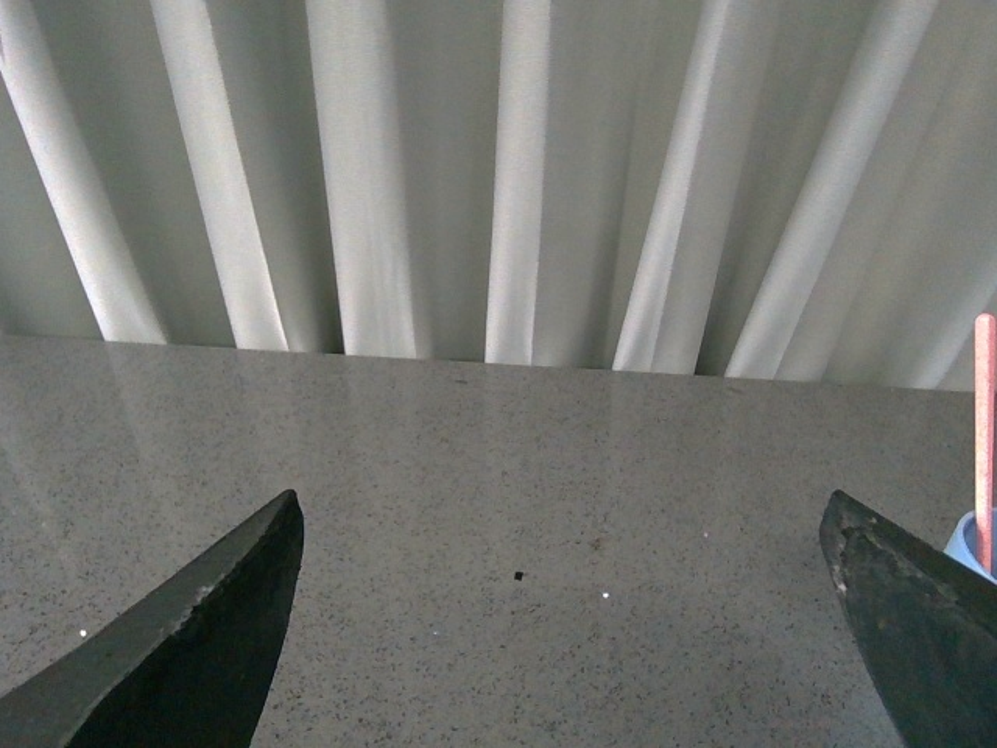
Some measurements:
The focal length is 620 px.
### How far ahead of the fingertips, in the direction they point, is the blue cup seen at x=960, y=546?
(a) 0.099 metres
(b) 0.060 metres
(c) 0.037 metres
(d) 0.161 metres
d

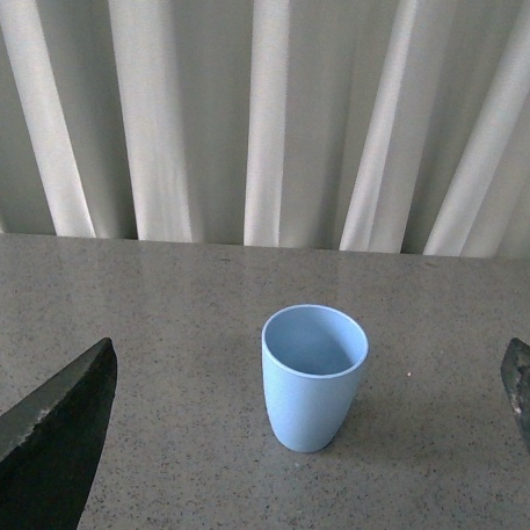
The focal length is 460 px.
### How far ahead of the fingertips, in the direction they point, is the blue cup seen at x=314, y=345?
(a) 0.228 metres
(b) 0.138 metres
a

